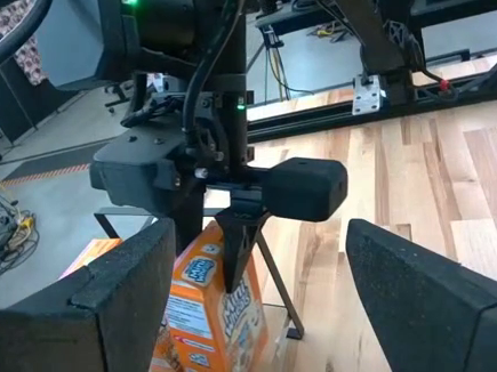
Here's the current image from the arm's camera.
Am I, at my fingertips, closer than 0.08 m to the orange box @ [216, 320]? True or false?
False.
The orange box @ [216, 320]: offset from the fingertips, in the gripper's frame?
0.019 m to the left, 0.138 m down and 0.118 m forward.
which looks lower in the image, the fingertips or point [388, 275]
Point [388, 275].
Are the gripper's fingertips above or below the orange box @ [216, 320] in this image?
Above.
